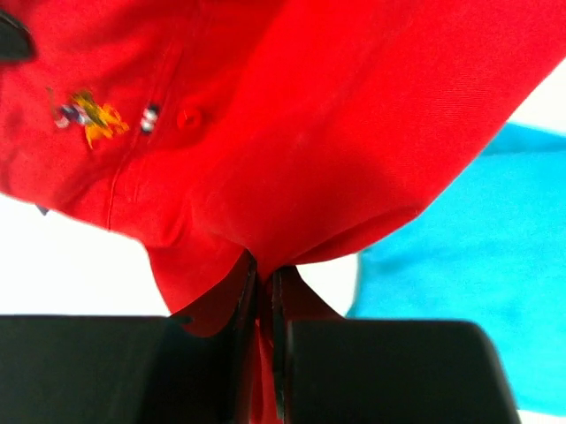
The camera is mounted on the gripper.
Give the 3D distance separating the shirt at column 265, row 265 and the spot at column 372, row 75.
Looks like 7.4 centimeters.

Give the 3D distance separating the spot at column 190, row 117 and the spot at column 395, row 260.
Looks like 22.1 centimeters.

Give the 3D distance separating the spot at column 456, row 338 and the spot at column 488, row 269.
Looks like 30.9 centimeters.

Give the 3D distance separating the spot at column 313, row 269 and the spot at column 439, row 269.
Looks like 11.2 centimeters.

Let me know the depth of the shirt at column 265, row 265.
Its depth is about 12.1 centimeters.

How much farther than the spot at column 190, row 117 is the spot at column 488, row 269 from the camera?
Something like 12.4 centimeters.

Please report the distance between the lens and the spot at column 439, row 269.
The depth is 30.5 centimeters.

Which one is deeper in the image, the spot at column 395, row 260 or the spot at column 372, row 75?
I'd go with the spot at column 395, row 260.

